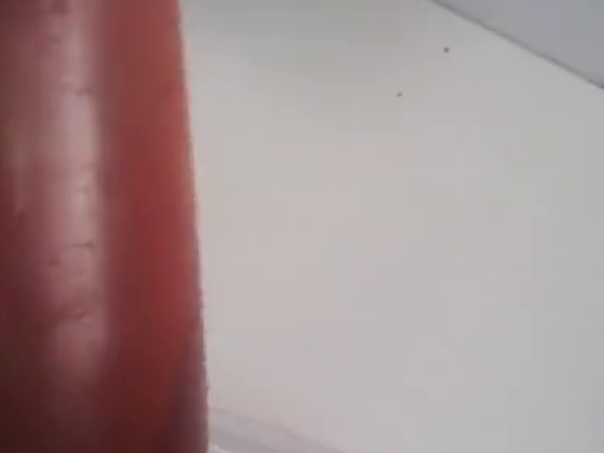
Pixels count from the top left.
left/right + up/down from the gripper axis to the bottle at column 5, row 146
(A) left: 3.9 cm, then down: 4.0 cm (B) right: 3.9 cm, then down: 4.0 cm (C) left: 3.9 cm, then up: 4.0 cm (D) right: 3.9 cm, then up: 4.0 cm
C
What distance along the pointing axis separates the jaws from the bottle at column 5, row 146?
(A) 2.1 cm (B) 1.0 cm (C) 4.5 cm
B
